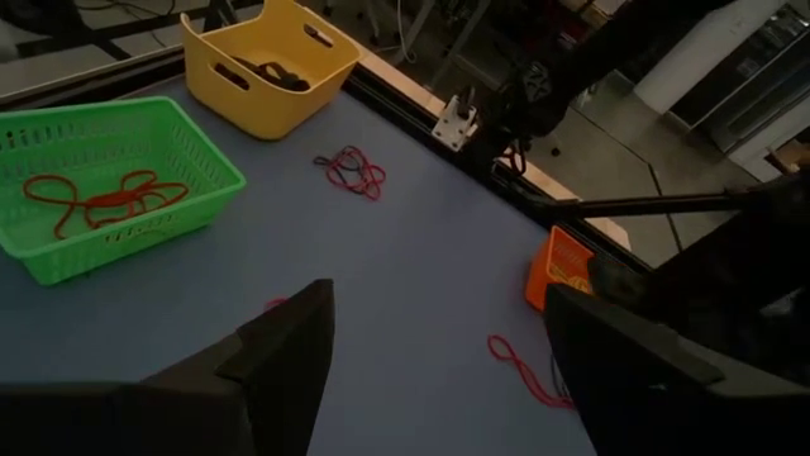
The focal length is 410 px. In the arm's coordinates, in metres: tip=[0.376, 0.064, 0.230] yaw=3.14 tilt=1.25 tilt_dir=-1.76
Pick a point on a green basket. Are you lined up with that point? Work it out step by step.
Green basket: at (89, 143)
Where the gripper would land if it went straight down: below the picture
Gap right in the picture ~ -0.194 m
Gap up in the picture ~ 0.219 m
Picture right, in the arm's axes = (cos(yaw), sin(yaw)) = (cos(3.14), sin(3.14)) = (-1.000, 0.002)
Picture up, in the arm's axes = (-sin(yaw), cos(yaw)) = (-0.002, -1.000)
Move = gap right * picture right + gap up * picture up = -0.194 * (-1.000, 0.002) + 0.219 * (-0.002, -1.000) = (0.194, -0.219) m
Goal = tip + move = (0.376, 0.064) + (0.194, -0.219) = (0.570, -0.155) m
Length of the move = sqrt(0.194**2 + (-0.219)**2) = 0.293 m
Lined up (within 0.02 m)? 0.293 >= 0.02, so no
